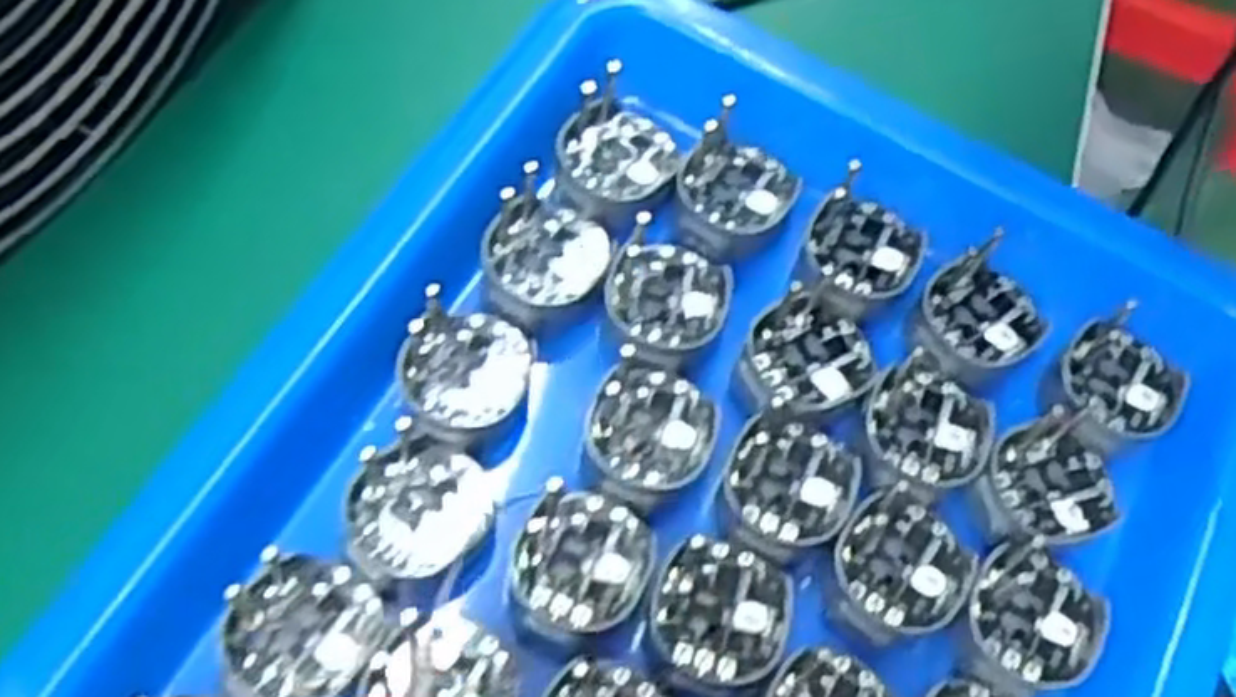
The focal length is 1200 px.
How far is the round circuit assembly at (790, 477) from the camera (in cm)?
23.4
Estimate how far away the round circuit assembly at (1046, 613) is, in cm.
22.6
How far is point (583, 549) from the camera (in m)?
0.221
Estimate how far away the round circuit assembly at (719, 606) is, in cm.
22.1
